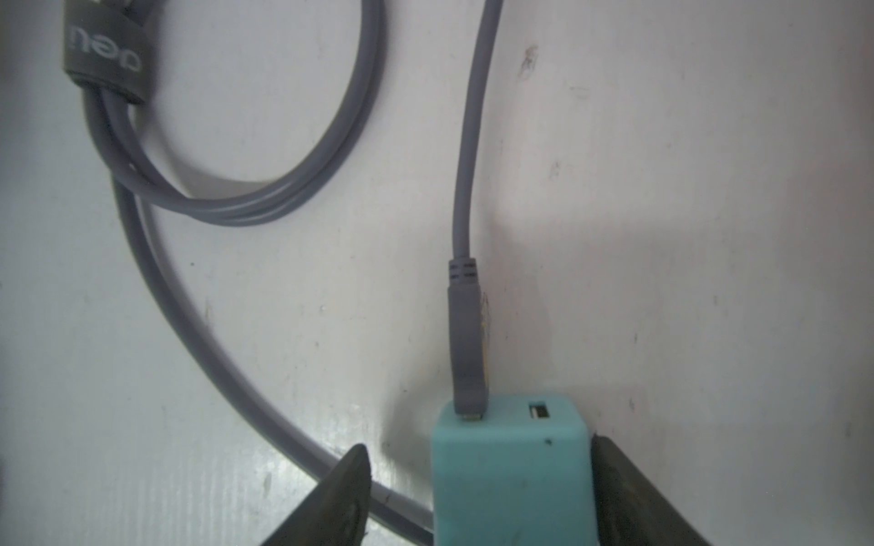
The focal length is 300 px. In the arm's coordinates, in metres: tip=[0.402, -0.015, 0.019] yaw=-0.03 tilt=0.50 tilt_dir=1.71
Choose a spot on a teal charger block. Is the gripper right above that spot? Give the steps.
Teal charger block: at (510, 483)
Spot straight below the gripper: (470, 459)
Gap right in the picture ≈ 0.010 m
Gap up in the picture ≈ 0.005 m, ignoring height (the point only appears below the landing spot because of the viewpoint)
Picture right, in the arm's axes = (cos(yaw), sin(yaw)) = (cos(-0.03), sin(-0.03)) = (1.000, -0.030)
Picture up, in the arm's axes = (-sin(yaw), cos(yaw)) = (0.030, 1.000)
Move = gap right × picture right + gap up × picture up = 0.010 × (1.000, -0.030) + 0.005 × (0.030, 1.000) = (0.010, 0.005) m
Goal = tip + move = (0.402, -0.015) + (0.010, 0.005) = (0.412, -0.010) m
Distance to move = √(0.010² + 0.005²) = 0.011 m
Lined up (within 0.02 m)? 0.011 < 0.02, so yes
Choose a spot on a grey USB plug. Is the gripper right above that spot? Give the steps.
Grey USB plug: at (465, 331)
Spot straight below the gripper: (470, 459)
Gap right in the picture ≈ -0.001 m
Gap up in the picture ≈ 0.039 m
Picture right, in the arm's axes = (cos(yaw), sin(yaw)) = (cos(-0.03), sin(-0.03)) = (1.000, -0.030)
Picture up, in the arm's axes = (-sin(yaw), cos(yaw)) = (0.030, 1.000)
Move = gap right × picture right + gap up × picture up = -0.001 × (1.000, -0.030) + 0.039 × (0.030, 1.000) = (0.000, 0.039) m
Goal = tip + move = (0.402, -0.015) + (0.000, 0.039) = (0.402, 0.024) m
Distance to move = √(0.000² + 0.039²) = 0.039 m
Lined up (within 0.02 m)? 0.039 ≥ 0.02, so no
